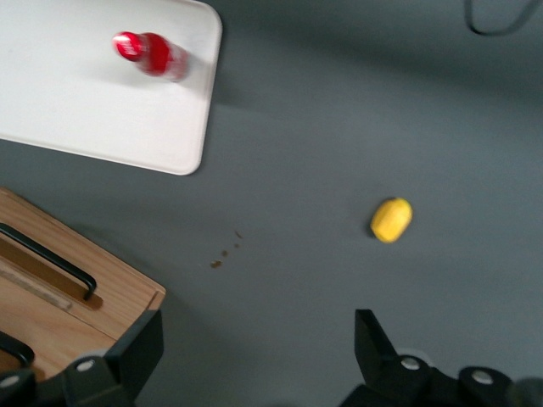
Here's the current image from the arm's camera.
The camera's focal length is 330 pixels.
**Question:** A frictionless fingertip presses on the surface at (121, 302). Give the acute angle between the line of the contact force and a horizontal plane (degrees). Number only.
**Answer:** 4

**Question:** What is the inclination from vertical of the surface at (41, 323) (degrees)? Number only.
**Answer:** 69

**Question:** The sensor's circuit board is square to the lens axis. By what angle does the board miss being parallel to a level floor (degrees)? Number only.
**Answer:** 17

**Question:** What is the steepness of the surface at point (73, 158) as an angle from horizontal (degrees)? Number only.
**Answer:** 0

